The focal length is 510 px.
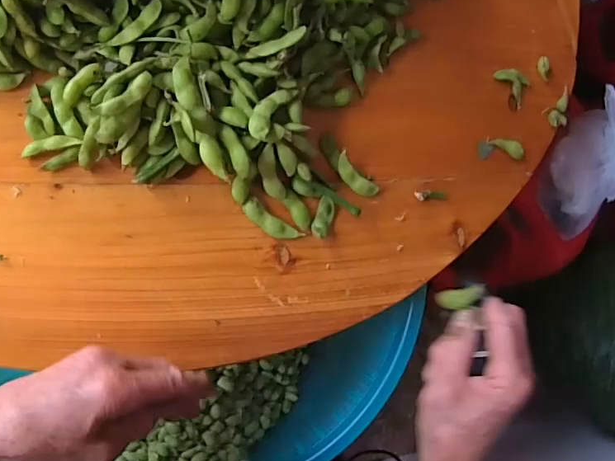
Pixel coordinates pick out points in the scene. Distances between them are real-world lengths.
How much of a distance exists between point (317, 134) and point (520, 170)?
0.686ft

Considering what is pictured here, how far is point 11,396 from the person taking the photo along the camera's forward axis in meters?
0.238

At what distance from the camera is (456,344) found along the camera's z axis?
32.2 cm

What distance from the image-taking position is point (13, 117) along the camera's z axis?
1.025 ft

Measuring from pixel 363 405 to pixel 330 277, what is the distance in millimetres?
129

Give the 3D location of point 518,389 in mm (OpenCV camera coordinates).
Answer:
(138, 105, 293)

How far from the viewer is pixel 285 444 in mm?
436

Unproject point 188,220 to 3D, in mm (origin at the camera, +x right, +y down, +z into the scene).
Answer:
(-83, -6, 347)

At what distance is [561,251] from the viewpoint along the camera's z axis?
33.11 inches

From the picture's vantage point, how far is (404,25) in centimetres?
41.6

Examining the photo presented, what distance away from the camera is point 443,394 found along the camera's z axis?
1.009 feet

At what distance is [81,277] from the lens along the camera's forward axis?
0.320 meters

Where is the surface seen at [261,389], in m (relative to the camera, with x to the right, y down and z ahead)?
(-0.038, 0.155, 0.478)

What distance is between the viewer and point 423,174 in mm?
414
